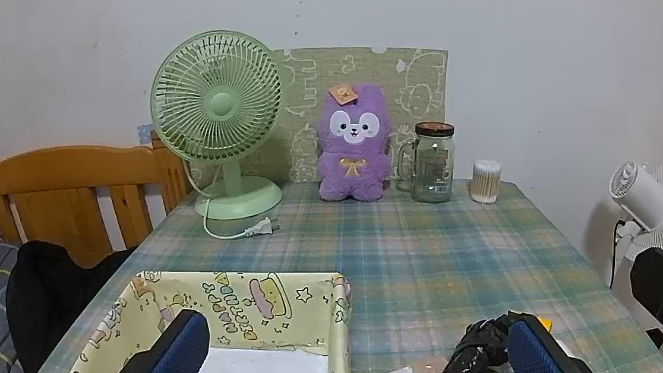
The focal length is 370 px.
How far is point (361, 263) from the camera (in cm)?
49.6
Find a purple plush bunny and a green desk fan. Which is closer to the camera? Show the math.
Purple plush bunny: at (353, 165), depth ≈ 65.5 cm
Green desk fan: at (215, 89), depth ≈ 49.8 cm
Depths: 49.8 < 65.5
Closer to the camera: green desk fan
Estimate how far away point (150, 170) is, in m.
0.73
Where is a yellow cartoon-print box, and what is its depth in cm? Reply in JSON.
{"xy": [264, 309], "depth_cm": 30.9}
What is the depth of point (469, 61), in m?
0.68
